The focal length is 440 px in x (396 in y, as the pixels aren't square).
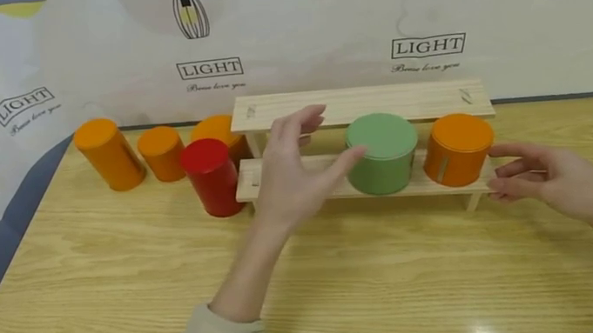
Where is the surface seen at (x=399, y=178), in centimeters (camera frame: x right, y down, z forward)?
(11.1, 1.4, 49.1)

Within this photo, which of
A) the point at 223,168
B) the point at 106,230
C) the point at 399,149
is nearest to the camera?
the point at 399,149

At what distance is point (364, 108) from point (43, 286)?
0.463 m

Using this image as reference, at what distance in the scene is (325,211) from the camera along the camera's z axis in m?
0.562

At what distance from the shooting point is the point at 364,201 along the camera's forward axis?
560 mm

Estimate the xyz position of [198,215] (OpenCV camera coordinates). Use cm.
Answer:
(-13.2, 7.3, 57.9)

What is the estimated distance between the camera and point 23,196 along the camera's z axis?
61.6cm

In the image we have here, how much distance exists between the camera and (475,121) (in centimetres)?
47.1

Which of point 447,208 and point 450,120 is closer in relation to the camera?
point 450,120

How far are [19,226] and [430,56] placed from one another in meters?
0.623

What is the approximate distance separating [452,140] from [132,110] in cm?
46.6

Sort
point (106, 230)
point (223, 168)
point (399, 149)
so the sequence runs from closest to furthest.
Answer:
point (399, 149)
point (223, 168)
point (106, 230)

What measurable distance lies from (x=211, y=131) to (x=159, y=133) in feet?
0.264

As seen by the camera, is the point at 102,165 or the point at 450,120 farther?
the point at 102,165

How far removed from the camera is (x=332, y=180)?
406mm

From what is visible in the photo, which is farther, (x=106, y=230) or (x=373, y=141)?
(x=106, y=230)

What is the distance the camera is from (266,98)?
1.816 feet

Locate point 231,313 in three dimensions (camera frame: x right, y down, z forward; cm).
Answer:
(-5.7, 14.1, 38.4)

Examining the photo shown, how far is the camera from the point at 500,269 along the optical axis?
0.491 m

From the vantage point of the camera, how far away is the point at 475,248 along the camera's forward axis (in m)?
0.509

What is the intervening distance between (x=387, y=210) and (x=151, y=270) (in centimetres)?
29.9

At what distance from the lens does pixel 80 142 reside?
0.545 meters

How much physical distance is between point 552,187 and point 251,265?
0.950 ft
